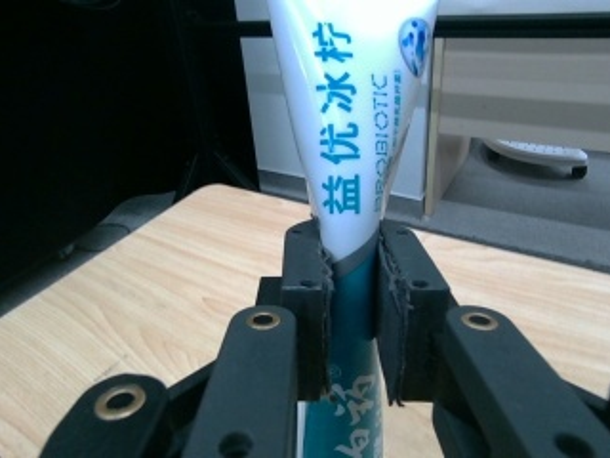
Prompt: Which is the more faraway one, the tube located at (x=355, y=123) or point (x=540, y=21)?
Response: Point (x=540, y=21)

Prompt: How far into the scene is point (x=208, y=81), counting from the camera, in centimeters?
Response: About 139.3 centimeters

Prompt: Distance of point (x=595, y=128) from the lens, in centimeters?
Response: About 112.3 centimeters

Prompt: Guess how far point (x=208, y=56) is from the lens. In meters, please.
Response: About 1.355 meters

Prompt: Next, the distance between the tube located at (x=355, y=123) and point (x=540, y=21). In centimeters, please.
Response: About 93.9 centimeters

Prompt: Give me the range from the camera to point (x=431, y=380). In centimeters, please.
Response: About 7.8 centimeters

